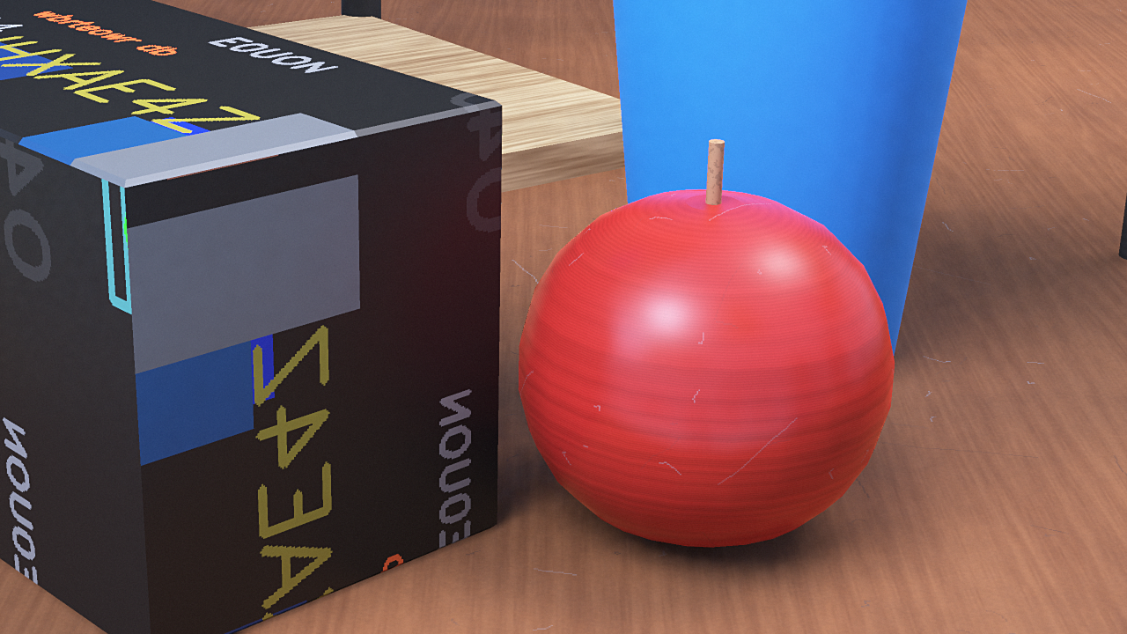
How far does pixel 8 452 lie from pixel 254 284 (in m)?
0.054

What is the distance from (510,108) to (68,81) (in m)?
0.248

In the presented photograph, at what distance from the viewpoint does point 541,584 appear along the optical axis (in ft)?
1.014

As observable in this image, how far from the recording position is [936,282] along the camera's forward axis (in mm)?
448

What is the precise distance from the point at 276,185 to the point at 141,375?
33mm

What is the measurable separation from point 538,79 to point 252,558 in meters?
0.308

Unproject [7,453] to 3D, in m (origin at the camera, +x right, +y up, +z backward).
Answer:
(-0.086, -0.021, -0.300)

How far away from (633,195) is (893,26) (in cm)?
6.4

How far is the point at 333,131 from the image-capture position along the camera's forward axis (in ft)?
0.923

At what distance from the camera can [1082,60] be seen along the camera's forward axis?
2.173 ft

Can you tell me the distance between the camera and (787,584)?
31.1 cm

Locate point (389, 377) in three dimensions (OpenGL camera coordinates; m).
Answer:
(-0.027, -0.009, -0.300)

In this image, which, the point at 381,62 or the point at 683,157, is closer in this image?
the point at 683,157

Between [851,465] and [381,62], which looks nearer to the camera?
[851,465]

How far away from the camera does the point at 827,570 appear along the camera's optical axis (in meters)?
0.316

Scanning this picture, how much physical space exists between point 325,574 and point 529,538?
38 mm

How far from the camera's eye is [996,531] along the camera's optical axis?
13.00 inches

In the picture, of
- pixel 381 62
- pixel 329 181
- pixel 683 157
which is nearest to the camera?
pixel 329 181

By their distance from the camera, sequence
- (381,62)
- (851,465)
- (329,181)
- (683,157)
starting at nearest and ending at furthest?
(329,181), (851,465), (683,157), (381,62)

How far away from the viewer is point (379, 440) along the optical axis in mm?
302

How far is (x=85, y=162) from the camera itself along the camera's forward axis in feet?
0.866

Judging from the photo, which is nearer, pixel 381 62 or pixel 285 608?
pixel 285 608

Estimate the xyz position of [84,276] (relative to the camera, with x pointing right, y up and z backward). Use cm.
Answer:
(-6.6, 0.6, -26.9)
